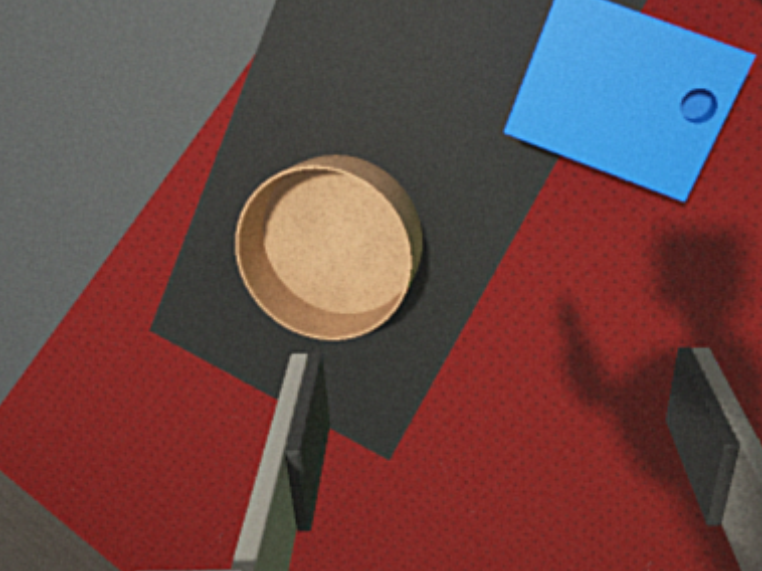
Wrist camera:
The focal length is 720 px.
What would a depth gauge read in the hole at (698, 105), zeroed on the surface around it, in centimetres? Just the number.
1.9
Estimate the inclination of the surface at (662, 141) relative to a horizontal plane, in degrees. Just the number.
0
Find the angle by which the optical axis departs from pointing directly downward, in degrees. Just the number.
26
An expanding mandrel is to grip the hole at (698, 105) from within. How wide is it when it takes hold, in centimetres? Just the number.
1.9
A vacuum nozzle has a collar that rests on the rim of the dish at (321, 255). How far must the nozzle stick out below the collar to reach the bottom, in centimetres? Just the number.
3.7
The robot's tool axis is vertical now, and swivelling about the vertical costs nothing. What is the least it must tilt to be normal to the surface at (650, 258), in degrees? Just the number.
0
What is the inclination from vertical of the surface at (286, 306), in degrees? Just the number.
2
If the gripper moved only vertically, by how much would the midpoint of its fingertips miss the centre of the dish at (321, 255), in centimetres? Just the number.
16.0
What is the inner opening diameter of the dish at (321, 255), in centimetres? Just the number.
11.2
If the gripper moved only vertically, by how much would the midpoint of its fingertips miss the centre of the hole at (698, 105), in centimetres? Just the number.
8.0
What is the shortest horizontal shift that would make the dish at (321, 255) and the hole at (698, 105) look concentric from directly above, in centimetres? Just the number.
23.8
